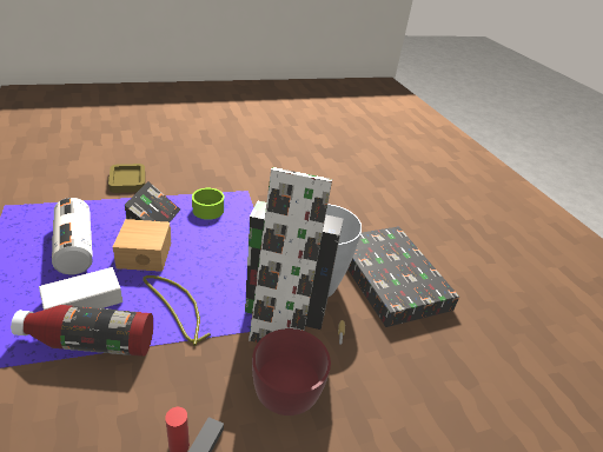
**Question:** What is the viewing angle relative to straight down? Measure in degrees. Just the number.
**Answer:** 53

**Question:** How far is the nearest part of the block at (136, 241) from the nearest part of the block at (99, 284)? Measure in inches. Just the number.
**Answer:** 1

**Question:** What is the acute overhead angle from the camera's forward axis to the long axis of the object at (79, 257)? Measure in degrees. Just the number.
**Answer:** 26

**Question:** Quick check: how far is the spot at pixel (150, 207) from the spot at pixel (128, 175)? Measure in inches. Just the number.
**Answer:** 6

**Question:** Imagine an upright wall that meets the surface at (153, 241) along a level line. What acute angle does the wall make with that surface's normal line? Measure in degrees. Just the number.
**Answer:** 0

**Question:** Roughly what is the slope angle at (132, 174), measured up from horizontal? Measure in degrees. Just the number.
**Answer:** 2

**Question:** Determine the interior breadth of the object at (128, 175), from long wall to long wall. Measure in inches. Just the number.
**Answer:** 2

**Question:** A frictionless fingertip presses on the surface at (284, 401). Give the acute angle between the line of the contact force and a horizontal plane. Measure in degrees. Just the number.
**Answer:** 5

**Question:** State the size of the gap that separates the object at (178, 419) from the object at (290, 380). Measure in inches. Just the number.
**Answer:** 3

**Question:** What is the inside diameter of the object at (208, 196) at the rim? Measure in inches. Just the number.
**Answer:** 2

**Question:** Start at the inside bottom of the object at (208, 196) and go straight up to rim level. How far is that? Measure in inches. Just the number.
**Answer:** 1

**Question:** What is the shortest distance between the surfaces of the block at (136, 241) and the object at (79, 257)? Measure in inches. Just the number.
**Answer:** 1

